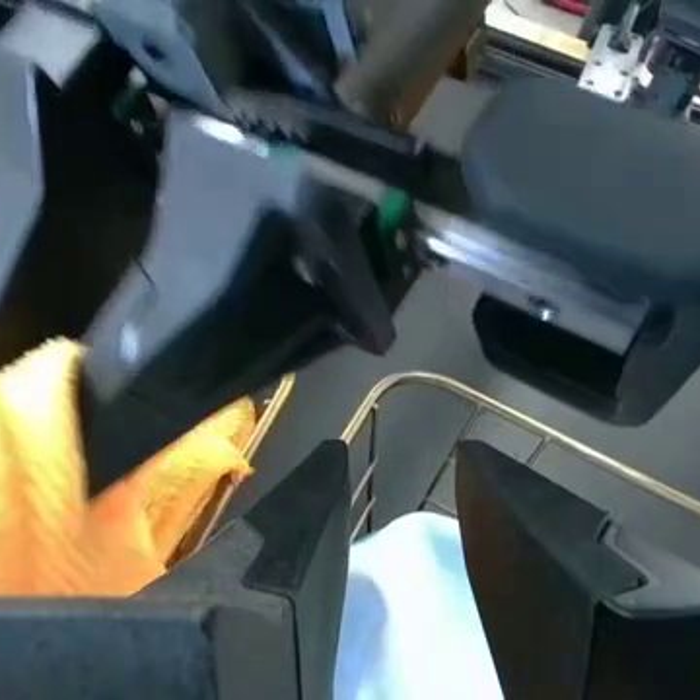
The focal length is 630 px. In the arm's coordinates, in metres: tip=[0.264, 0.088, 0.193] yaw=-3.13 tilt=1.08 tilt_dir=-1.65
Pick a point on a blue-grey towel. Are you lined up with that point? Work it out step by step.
Blue-grey towel: at (399, 582)
Spot straight below the gripper: below the image
Offset right in the image ≈ 0.023 m
Offset up in the image ≈ 0.022 m
Image right, in the arm's axes = (cos(yaw), sin(yaw)) = (cos(-3.13), sin(-3.13)) = (-1.000, -0.012)
Image up, in the arm's axes = (-sin(yaw), cos(yaw)) = (0.012, -1.000)
Move = offset right × image right + offset up × image up = 0.023 × (-1.000, -0.012) + 0.022 × (0.012, -1.000) = (-0.023, -0.022) m
Target = tip + move = (0.264, 0.088) + (-0.023, -0.022) = (0.241, 0.066) m
Distance to move = √((-0.023)² + (-0.022)²) = 0.032 m
Lined up (within 0.02 m)? 0.032 ≥ 0.02, so no
